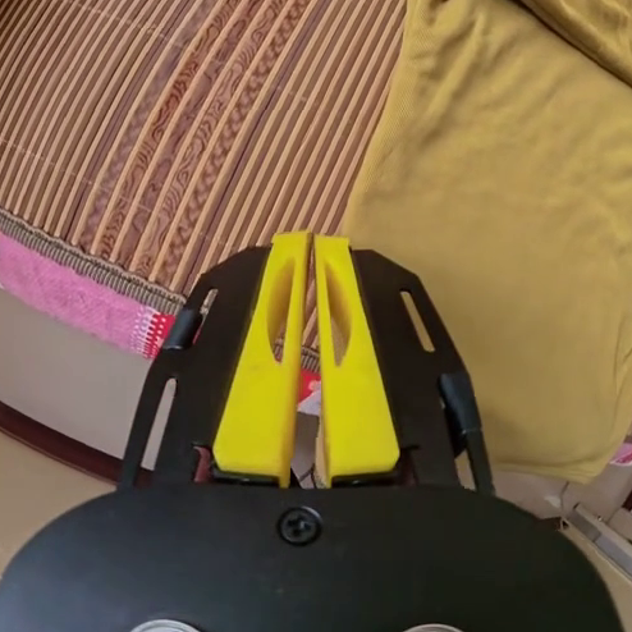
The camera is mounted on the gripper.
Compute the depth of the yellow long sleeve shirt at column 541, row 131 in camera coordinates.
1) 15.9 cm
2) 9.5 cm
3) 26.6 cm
3)

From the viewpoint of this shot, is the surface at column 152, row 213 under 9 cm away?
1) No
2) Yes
1)

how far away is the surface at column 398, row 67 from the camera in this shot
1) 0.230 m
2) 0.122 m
1)

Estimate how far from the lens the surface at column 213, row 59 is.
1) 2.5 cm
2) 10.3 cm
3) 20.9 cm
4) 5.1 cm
3)

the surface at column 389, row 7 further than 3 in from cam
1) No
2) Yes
2)

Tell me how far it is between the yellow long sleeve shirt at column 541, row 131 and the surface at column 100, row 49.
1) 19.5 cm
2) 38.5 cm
2)

